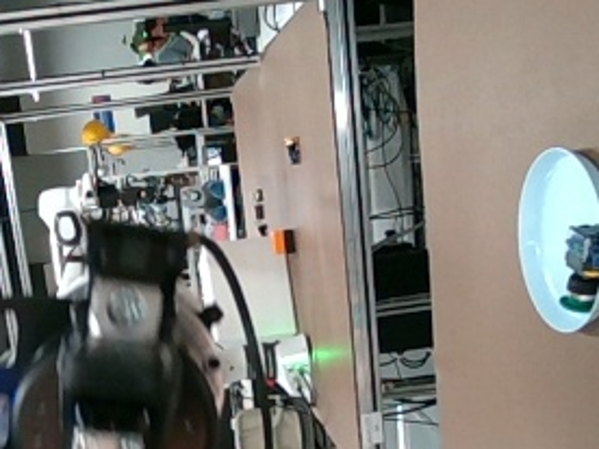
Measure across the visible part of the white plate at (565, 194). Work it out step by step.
Physical span ~ 17.6 cm
Edge pixels: (569, 150), (569, 330)
Span in the image = 330 - 150 = 180 px
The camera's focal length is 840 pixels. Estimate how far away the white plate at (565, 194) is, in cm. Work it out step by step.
Distance = focal length * physical span / span in the image = 840 * 17.6 / 180 = 82.1 cm
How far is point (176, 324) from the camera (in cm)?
30.7
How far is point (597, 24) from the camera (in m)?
0.756
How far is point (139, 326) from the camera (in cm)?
29.5
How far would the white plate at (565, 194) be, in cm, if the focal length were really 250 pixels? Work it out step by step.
Distance = focal length * physical span / span in the image = 250 * 17.6 / 180 = 24.4 cm
